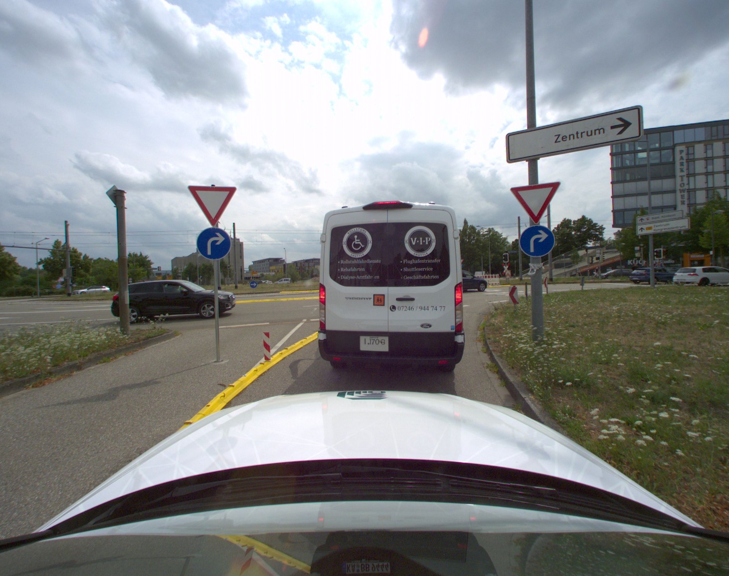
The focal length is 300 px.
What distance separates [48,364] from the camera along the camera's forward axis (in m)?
4.72

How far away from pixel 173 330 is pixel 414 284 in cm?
726

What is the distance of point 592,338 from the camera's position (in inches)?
232

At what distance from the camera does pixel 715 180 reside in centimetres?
5852

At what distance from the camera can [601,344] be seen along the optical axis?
16.6ft

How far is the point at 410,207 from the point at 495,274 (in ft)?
88.0

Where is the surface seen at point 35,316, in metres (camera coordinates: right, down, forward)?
(-15.58, 1.34, 13.74)

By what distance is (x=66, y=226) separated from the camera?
33.0m

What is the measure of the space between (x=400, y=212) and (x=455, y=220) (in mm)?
727

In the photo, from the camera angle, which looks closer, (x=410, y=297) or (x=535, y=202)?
(x=410, y=297)

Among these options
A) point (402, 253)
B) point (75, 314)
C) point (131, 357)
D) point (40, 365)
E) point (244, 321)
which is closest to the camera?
point (402, 253)

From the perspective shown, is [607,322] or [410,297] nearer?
[410,297]

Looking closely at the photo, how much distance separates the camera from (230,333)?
8.40 m

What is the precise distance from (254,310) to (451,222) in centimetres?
1132

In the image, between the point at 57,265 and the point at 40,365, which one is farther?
the point at 57,265

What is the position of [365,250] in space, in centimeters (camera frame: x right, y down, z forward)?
(1, -50, 401)

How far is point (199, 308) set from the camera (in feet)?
36.6

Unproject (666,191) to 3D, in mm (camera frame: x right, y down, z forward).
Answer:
(60023, -19100, 60076)

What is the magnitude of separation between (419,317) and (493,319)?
5.38 metres

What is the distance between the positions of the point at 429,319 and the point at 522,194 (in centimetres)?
355

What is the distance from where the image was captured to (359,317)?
3961 mm

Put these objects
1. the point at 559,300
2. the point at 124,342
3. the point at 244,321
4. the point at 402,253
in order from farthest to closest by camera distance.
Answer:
the point at 559,300 → the point at 244,321 → the point at 124,342 → the point at 402,253

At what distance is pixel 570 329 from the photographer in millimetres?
6478
